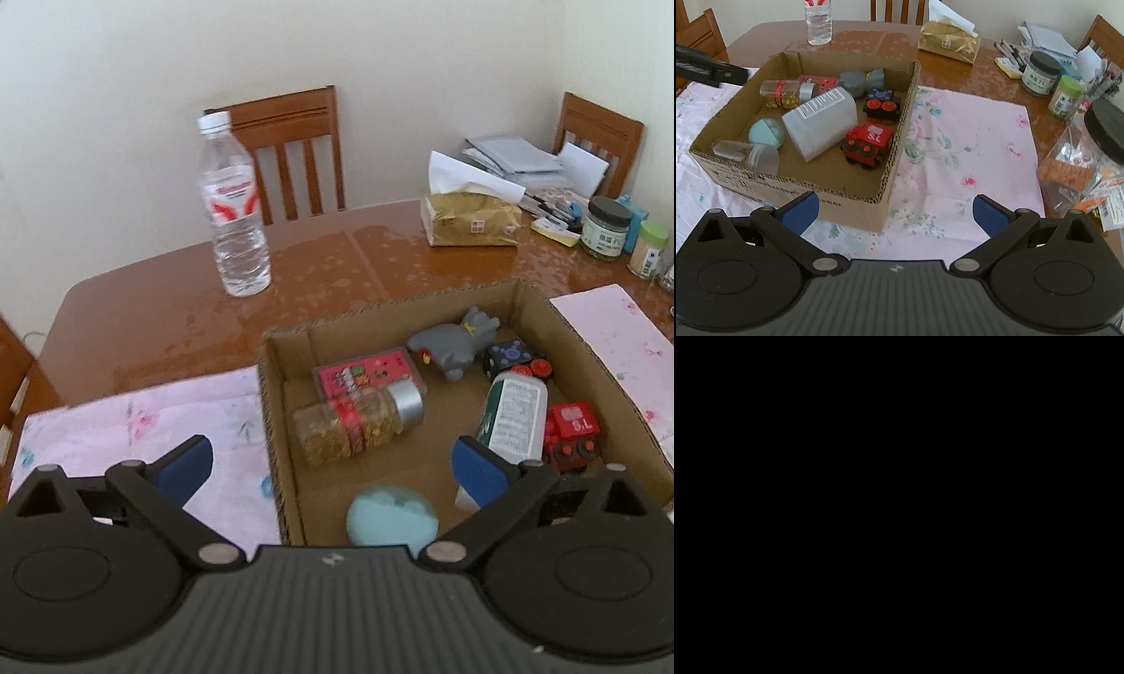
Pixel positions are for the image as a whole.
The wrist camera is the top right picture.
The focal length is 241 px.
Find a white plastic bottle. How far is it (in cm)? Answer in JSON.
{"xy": [821, 122], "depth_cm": 25.6}
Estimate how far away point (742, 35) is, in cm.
59.9
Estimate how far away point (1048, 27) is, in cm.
105.9
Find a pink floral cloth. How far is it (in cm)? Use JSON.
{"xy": [969, 125], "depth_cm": 36.4}
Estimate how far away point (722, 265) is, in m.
0.04
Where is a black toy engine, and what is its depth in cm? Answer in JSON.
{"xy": [882, 107], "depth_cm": 31.9}
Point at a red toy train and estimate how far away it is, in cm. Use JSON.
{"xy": [869, 144], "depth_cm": 27.1}
